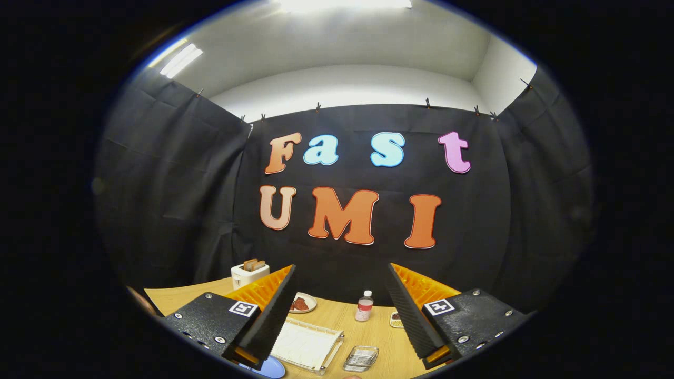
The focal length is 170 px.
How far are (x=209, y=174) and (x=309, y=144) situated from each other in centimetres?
74.3

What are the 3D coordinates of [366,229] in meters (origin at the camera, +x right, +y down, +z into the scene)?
(0.115, 0.182, 0.806)

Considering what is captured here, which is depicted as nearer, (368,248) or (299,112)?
(368,248)

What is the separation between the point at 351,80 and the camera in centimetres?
125.0

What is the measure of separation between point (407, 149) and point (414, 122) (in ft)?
0.721

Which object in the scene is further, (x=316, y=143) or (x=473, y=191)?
(x=316, y=143)

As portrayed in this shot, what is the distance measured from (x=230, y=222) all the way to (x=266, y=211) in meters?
0.334

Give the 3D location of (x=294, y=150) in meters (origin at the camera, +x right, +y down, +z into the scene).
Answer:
(-0.310, -0.335, 1.050)

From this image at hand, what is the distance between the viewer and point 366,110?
3.189 ft

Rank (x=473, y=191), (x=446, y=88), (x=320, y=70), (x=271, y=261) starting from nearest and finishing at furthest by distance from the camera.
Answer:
(x=473, y=191)
(x=271, y=261)
(x=446, y=88)
(x=320, y=70)

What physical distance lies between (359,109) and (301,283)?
127.1 centimetres

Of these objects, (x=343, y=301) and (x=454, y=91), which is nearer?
(x=343, y=301)

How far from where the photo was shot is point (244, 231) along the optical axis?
40.59 inches

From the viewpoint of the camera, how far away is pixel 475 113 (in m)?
0.742

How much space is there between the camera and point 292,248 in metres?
0.900

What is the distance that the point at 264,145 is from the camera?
45.39 inches

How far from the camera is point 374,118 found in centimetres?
94.0

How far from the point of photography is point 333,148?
967 mm

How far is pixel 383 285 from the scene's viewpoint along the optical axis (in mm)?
716

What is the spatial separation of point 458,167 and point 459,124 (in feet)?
1.120

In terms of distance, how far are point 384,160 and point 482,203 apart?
58.9 centimetres

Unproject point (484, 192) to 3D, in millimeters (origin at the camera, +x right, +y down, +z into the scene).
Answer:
(734, -22, 663)

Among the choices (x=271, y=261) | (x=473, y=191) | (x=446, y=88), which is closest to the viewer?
(x=473, y=191)
